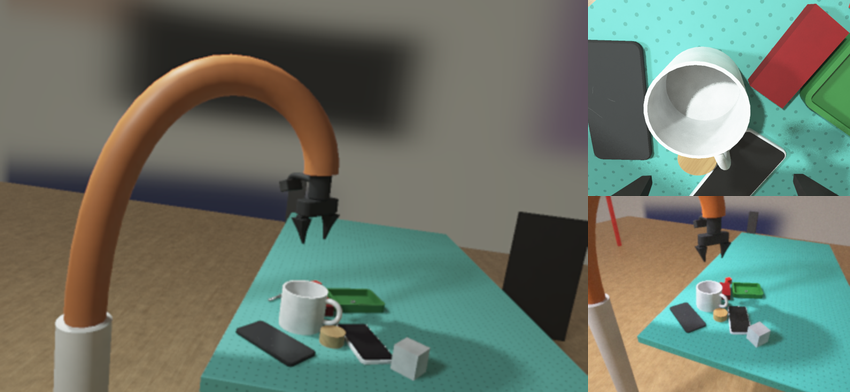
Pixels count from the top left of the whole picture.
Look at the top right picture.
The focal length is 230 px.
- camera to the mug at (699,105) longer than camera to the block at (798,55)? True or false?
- true
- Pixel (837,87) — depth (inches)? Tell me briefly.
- Along the camera's viewing axis, pixel (837,87) is 10.5 inches out.
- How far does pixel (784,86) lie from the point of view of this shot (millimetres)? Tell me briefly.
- The distance between the lens and pixel (784,86) is 246 millimetres.
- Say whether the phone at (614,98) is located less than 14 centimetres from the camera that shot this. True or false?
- false
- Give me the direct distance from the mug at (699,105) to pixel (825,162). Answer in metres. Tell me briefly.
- The mug at (699,105) and pixel (825,162) sit about 0.184 metres from each other.
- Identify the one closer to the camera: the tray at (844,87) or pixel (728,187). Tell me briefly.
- For the tray at (844,87) versus pixel (728,187), closer to the camera is the tray at (844,87).
